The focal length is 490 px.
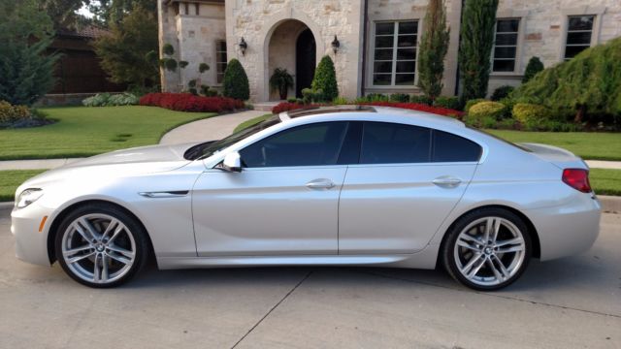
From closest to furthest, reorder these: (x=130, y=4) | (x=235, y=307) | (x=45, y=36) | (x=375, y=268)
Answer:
(x=235, y=307) → (x=375, y=268) → (x=45, y=36) → (x=130, y=4)

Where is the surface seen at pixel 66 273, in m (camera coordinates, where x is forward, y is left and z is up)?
(4.27, 2.13, -0.87)

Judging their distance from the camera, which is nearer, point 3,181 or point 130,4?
point 3,181

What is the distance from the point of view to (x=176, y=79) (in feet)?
69.8

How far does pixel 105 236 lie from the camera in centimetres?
405

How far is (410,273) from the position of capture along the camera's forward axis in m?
4.48

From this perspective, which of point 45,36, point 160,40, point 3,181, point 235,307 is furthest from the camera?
point 160,40

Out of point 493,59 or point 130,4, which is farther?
point 130,4

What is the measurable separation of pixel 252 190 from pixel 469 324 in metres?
1.94

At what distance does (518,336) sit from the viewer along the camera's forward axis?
3.40 meters

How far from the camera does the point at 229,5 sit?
60.4 ft

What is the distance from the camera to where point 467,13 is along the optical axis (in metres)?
15.2

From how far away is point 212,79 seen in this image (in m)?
21.0

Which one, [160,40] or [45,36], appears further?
[160,40]

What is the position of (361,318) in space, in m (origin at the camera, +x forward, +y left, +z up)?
(3.64, -0.38, -1.08)

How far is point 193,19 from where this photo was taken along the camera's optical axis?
20.2m

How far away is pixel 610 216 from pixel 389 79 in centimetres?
1251

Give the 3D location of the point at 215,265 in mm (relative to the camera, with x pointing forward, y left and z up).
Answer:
(4090, 793, -761)

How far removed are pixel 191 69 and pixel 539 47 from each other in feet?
44.0

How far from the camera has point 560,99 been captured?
12.1 metres

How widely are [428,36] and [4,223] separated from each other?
43.9 feet

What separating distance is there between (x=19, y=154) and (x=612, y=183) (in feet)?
32.8

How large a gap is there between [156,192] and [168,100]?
1438 centimetres
